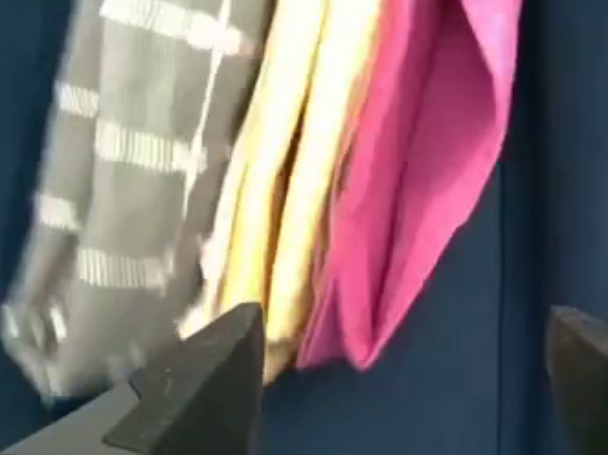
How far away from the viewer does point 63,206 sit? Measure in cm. 16.5 cm.
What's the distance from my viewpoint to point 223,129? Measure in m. 0.170 m.
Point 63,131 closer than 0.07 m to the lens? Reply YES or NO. NO.
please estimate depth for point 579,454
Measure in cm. 8.9 cm.
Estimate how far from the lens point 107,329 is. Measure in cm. 16.9 cm.
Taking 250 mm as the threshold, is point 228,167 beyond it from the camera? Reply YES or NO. NO.
